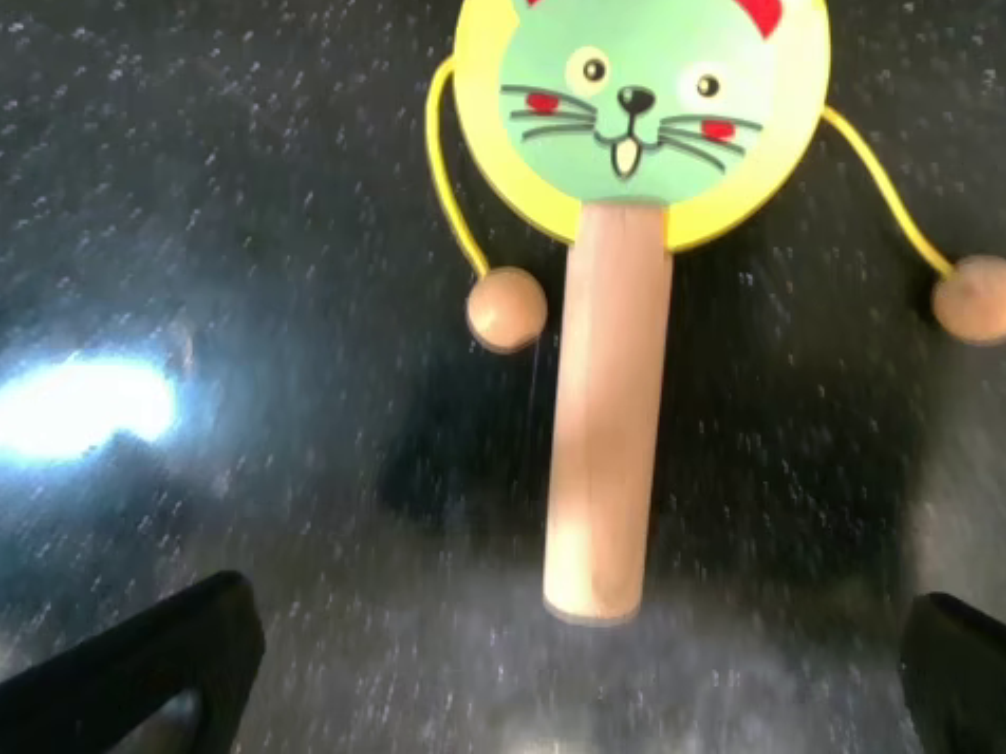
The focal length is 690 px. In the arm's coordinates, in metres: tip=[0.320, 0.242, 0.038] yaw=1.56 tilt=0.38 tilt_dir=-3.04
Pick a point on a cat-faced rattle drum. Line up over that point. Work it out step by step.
Cat-faced rattle drum: at (613, 248)
Going straight down, the gripper lands at: (606, 537)
Offset right in the picture ≈ 0.003 m
Offset up in the picture ≈ 0.046 m
Picture right, in the arm's axes = (cos(yaw), sin(yaw)) = (cos(1.56), sin(1.56)) = (0.011, 1.000)
Picture up, in the arm's axes = (-sin(yaw), cos(yaw)) = (-1.000, 0.011)
Move = offset right · picture right + offset up · picture up = 0.003 · (0.011, 1.000) + 0.046 · (-1.000, 0.011) = (-0.046, 0.004) m
Goal = tip + move = (0.320, 0.242) + (-0.046, 0.004) = (0.274, 0.246) m
Distance to move = √((-0.046)² + 0.004²) = 0.046 m
Lined up before moving (within 0.02 m)? 0.046 ≥ 0.02, so no
